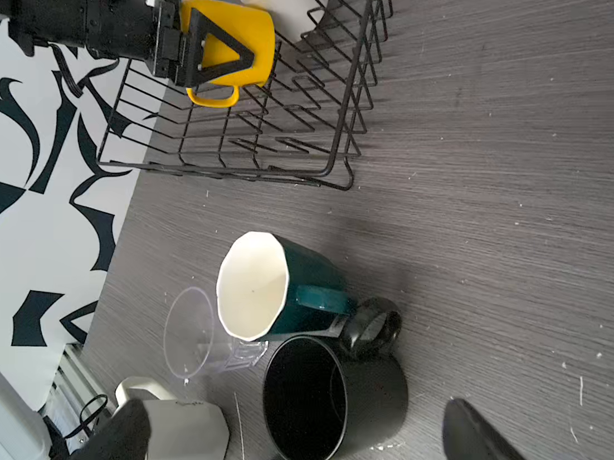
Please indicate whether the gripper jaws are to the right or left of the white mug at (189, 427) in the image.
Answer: Right
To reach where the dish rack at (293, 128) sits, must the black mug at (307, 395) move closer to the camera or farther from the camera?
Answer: Farther
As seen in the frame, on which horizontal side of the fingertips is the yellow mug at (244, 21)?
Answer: Left
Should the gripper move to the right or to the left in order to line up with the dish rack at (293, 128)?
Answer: Left
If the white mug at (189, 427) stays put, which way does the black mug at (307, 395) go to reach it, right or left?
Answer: Left
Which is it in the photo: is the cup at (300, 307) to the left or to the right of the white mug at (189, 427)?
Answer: Right
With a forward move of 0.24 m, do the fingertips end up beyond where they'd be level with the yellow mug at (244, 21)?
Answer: Nope
